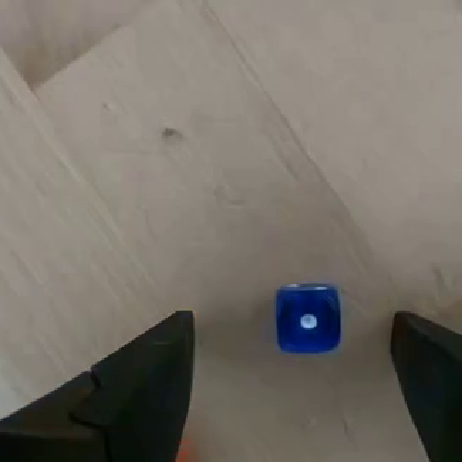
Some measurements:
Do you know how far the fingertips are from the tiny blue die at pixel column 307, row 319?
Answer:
Around 1.0 centimeters.
